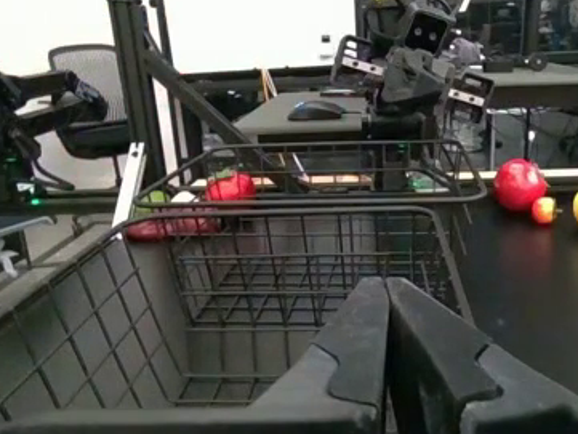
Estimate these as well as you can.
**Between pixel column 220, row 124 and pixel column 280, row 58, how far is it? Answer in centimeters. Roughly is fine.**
297 cm

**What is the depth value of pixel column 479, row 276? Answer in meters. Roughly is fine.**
0.52 m

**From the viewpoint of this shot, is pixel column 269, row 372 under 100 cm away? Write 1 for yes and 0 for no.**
1

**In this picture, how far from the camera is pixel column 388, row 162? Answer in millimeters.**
729 mm

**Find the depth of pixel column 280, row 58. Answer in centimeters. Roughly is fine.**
361 cm

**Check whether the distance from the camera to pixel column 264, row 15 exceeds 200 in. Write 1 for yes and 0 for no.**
0

